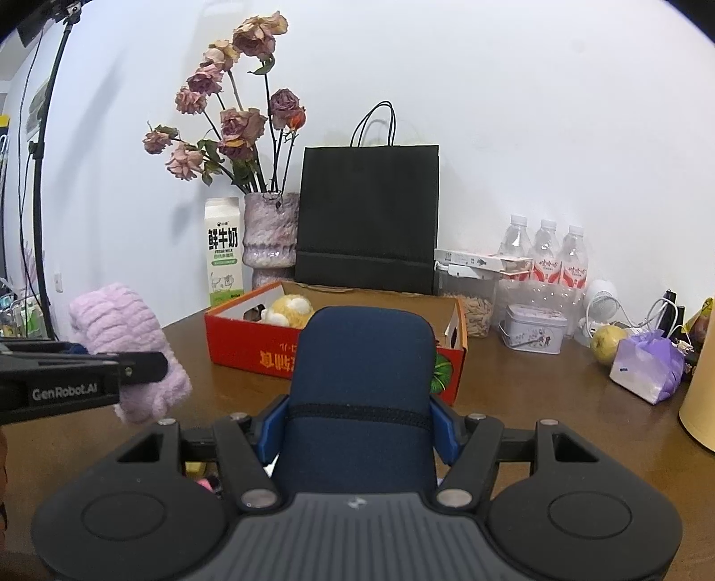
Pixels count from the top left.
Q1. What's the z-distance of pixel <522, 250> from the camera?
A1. about 567 millimeters

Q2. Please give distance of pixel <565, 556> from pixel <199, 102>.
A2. about 733 millimeters

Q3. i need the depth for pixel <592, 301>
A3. about 504 millimeters

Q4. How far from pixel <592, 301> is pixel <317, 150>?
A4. about 574 millimeters

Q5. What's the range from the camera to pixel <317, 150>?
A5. about 538 millimeters

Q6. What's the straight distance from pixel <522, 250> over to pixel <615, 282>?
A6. about 234 millimeters

